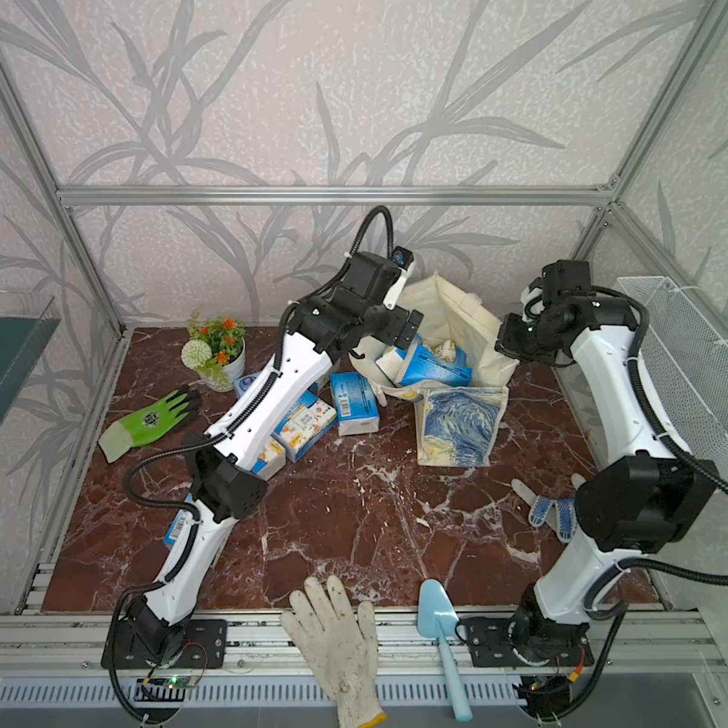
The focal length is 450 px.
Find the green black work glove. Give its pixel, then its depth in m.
(181, 411), 1.032 m
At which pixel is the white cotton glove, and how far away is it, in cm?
(344, 656), 72.2 cm
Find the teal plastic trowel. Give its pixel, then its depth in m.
(437, 619), 0.774 m
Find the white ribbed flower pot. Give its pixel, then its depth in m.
(222, 379), 0.967 m
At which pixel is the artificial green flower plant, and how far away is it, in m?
(210, 346), 0.989 m
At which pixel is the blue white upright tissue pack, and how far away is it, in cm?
(355, 401), 97.8 cm
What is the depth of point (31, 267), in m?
0.910
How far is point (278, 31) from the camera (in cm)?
75.6
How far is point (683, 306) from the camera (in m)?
0.753
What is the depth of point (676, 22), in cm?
74.6
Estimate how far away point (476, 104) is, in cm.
84.9
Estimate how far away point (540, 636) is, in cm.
65.6
